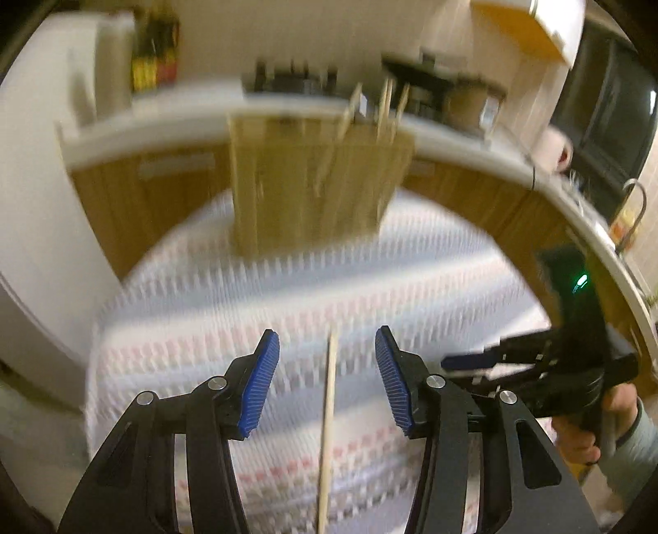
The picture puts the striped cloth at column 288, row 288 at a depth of 25.8 cm.
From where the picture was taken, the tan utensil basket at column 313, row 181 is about 21.5 cm away.
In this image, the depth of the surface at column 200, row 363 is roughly 18.9 cm.
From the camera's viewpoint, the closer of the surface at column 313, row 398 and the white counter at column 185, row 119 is the surface at column 313, row 398.
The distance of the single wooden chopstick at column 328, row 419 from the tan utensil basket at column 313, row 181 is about 20.5 cm.
